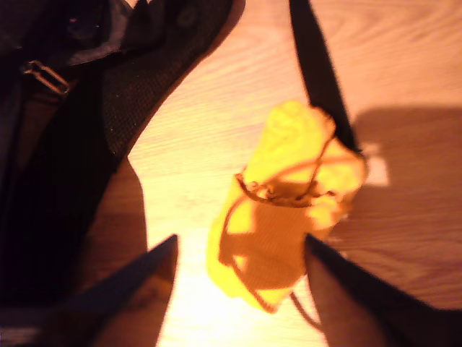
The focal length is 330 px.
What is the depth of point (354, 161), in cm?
22.9
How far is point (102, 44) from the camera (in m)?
0.297
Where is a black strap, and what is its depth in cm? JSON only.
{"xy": [321, 84], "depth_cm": 26.9}
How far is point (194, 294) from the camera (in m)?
0.258
